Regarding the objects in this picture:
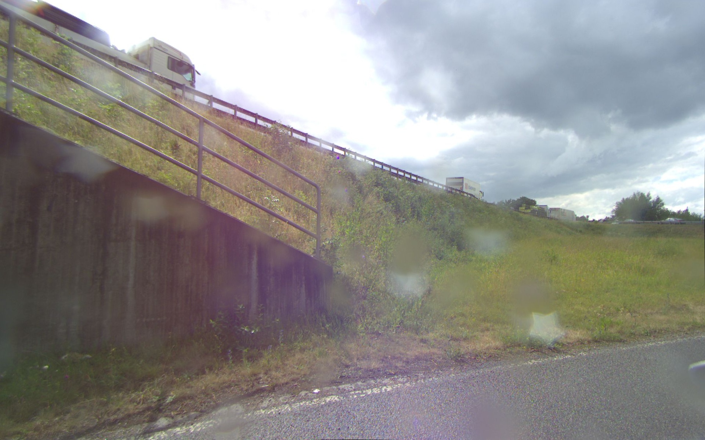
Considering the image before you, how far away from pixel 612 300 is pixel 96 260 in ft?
29.5

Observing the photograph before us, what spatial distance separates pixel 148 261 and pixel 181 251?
16.1 inches

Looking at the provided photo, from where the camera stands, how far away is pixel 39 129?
5138 millimetres

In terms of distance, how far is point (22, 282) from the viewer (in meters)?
4.09

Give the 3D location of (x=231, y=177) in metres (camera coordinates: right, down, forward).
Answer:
(-2.83, -1.00, 8.31)

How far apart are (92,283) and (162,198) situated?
4.21 feet

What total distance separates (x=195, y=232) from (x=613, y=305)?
7.58m

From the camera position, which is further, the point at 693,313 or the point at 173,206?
the point at 693,313

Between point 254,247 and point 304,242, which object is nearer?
point 254,247

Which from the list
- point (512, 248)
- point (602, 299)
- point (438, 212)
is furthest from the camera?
point (438, 212)

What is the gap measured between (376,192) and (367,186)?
1.45 metres

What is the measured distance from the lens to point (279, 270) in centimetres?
551

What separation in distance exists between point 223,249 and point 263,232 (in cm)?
135

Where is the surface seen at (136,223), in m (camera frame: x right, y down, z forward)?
(-2.84, 0.01, 4.69)

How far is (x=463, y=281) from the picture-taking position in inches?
387

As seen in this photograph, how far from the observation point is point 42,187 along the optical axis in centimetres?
426

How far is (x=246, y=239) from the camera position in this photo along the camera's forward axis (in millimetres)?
5349

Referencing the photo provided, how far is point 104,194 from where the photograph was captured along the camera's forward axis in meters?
4.56

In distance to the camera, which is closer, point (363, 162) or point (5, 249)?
point (5, 249)

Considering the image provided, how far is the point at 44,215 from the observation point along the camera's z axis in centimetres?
424

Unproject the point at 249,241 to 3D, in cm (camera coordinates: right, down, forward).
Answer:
(-158, 26, 538)

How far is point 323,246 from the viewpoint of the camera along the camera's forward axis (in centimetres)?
688

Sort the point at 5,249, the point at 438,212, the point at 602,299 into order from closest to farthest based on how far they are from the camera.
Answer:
1. the point at 5,249
2. the point at 602,299
3. the point at 438,212
